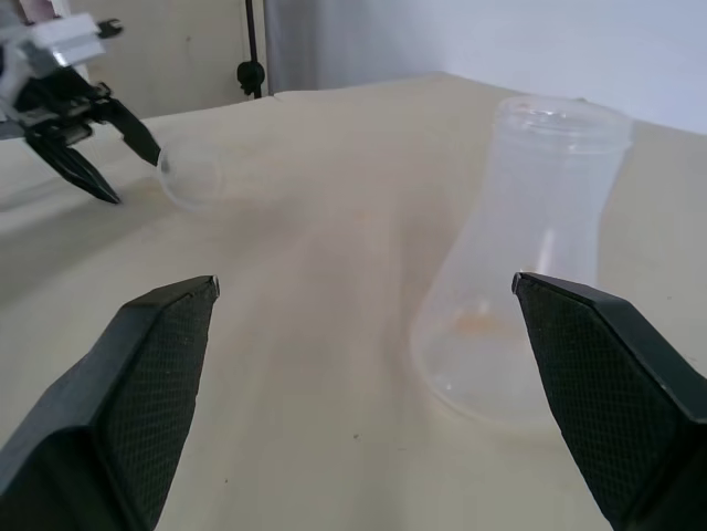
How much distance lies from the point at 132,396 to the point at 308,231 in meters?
0.267

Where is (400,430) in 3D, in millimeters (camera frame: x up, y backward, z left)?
(-68, -179, -21)

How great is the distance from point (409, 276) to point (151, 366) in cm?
21.5

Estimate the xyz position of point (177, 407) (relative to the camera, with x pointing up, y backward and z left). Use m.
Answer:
(-0.024, -0.074, 0.029)

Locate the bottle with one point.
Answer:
(495, 277)

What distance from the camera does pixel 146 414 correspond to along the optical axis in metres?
0.065

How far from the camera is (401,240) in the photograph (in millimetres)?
308

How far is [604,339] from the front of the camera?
69mm

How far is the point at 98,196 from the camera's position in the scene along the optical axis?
34.9 cm

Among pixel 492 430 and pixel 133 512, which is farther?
pixel 492 430

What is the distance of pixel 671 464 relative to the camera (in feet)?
0.188

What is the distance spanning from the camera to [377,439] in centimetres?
17.5

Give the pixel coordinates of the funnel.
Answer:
[190, 175]

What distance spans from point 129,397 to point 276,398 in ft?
0.455

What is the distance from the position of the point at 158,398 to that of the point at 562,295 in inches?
2.87

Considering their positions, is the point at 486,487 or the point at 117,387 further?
the point at 486,487

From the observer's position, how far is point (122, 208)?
35.3cm

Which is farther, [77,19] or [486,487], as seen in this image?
[77,19]

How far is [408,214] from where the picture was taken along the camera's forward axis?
34.3 centimetres
